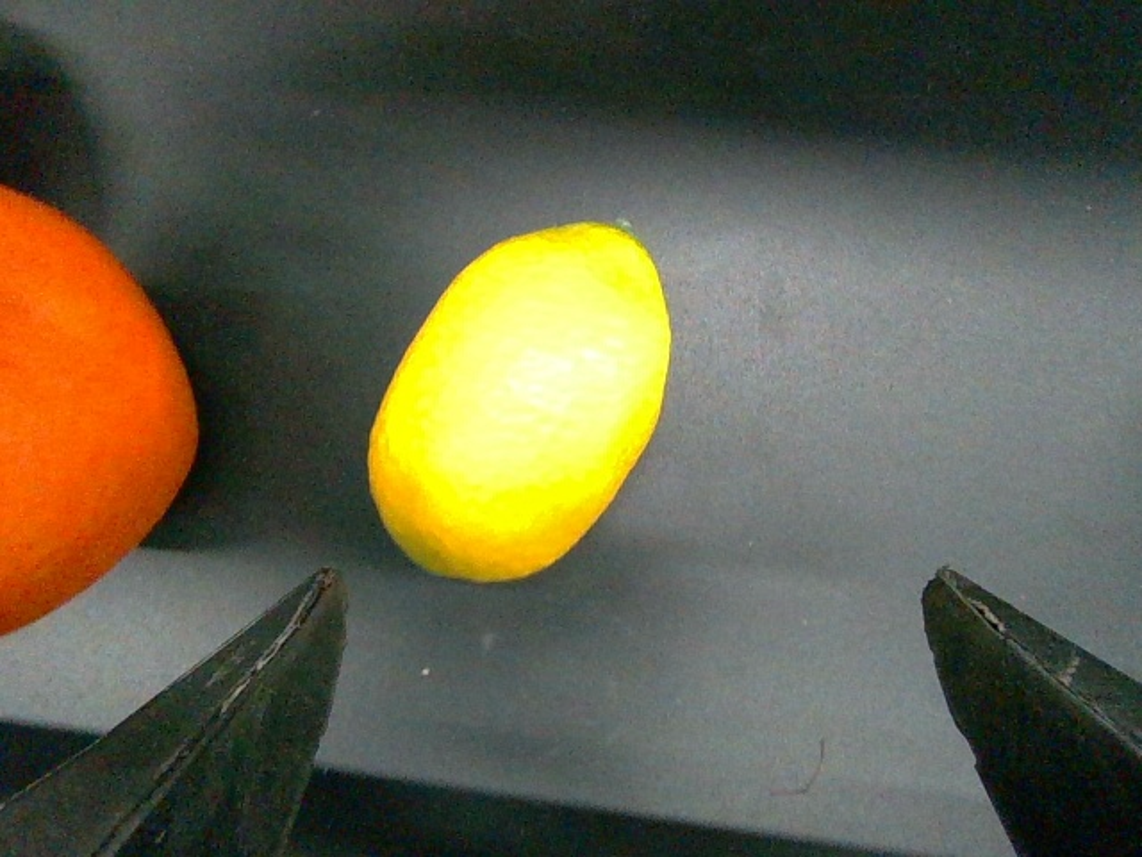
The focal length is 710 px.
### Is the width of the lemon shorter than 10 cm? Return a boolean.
True

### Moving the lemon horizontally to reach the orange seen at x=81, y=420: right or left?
left

